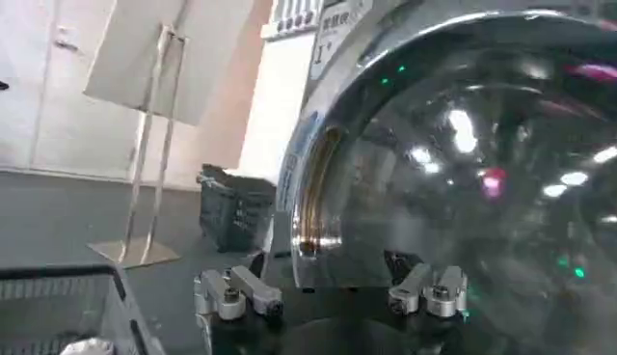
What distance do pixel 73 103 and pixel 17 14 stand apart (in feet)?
2.237

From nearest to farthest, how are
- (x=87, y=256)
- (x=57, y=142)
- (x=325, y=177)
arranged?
(x=325, y=177), (x=87, y=256), (x=57, y=142)

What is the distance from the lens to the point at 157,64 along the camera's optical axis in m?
1.364

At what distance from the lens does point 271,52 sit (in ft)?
6.932

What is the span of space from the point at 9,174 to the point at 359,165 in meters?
3.090

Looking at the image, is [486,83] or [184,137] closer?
[486,83]

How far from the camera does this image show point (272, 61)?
2090 millimetres

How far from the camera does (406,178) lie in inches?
18.90

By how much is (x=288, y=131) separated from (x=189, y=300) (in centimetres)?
104.6

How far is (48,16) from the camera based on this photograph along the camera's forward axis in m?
2.483

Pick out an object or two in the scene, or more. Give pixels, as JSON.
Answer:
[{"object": "door", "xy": [463, 154]}]

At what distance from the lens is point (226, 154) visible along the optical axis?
3.406 meters

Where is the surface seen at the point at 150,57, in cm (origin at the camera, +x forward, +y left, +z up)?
(137.9, 70.3, 54.9)

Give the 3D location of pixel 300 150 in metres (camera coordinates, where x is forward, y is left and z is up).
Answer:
(0.513, 0.019, 0.054)

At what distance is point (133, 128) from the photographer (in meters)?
2.977

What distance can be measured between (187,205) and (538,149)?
8.583 feet

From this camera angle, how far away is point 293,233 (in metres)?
0.517

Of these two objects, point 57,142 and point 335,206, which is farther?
point 57,142
